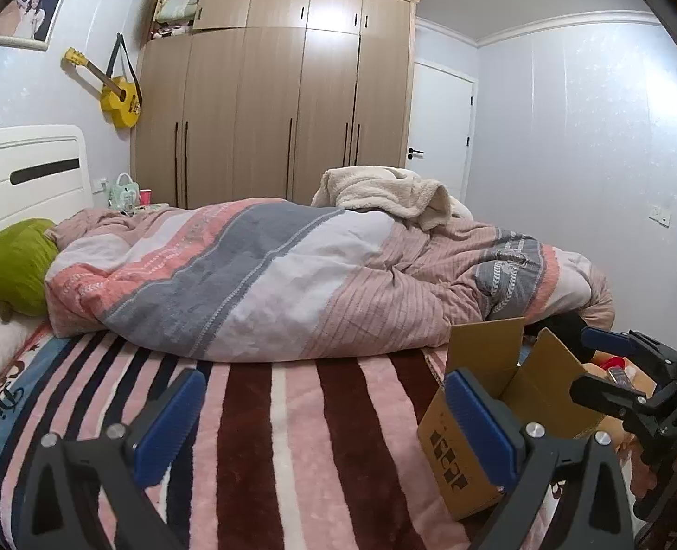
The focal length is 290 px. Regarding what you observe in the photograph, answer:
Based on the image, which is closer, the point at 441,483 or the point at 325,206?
the point at 441,483

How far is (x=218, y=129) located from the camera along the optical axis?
5.621 feet

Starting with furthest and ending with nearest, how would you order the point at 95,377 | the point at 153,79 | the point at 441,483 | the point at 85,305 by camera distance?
the point at 153,79 > the point at 85,305 > the point at 95,377 > the point at 441,483

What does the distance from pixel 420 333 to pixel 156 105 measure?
225.4cm

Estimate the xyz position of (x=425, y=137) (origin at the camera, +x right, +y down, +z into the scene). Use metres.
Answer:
(0.881, -1.378, 2.532)

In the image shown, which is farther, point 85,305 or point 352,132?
point 352,132

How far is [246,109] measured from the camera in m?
1.693

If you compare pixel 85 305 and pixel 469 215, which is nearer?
pixel 85 305

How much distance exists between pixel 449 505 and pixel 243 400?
324 millimetres

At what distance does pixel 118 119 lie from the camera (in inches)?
49.83

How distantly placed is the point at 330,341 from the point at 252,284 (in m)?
0.168

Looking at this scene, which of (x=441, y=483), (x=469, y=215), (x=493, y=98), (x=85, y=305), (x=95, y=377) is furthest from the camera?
(x=493, y=98)

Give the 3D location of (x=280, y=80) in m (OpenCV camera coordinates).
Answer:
(-0.391, -1.385, 1.650)

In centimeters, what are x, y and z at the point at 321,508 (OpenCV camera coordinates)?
(-1.6, 26.4, 24.2)

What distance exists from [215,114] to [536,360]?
85.43 inches

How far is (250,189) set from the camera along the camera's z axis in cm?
195.3

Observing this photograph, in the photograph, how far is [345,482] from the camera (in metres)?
0.276

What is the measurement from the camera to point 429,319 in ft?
1.670

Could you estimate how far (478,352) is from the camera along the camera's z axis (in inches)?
12.13

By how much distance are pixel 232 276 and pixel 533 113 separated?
259.5 cm

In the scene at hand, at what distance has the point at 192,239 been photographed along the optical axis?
626mm

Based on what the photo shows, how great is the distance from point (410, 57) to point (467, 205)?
166.9cm

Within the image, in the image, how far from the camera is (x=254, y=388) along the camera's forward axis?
1.340 ft
